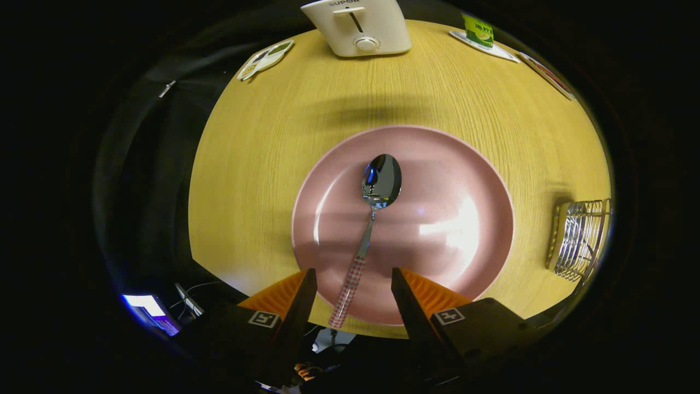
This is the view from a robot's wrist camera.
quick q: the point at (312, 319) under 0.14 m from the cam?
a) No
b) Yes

a) No

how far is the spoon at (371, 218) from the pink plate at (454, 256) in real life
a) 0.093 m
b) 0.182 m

a) 0.093 m

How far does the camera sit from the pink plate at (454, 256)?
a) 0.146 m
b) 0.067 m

a) 0.146 m

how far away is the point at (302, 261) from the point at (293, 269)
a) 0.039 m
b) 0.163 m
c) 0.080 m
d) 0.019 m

a) 0.039 m

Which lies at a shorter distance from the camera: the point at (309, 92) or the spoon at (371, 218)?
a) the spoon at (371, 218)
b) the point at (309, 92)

a) the spoon at (371, 218)

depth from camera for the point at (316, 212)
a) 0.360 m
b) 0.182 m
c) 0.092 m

b) 0.182 m

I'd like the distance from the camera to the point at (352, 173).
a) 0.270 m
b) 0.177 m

b) 0.177 m

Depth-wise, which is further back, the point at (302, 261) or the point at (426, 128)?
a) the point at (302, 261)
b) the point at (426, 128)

a) the point at (302, 261)

